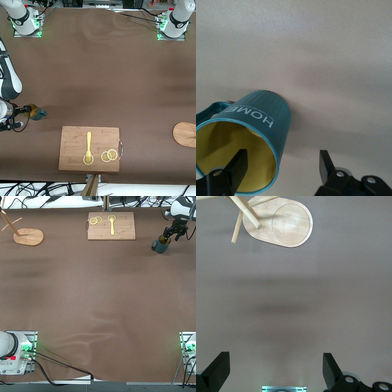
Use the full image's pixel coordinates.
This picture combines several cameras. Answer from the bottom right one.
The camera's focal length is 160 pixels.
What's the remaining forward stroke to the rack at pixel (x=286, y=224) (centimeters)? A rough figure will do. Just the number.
35

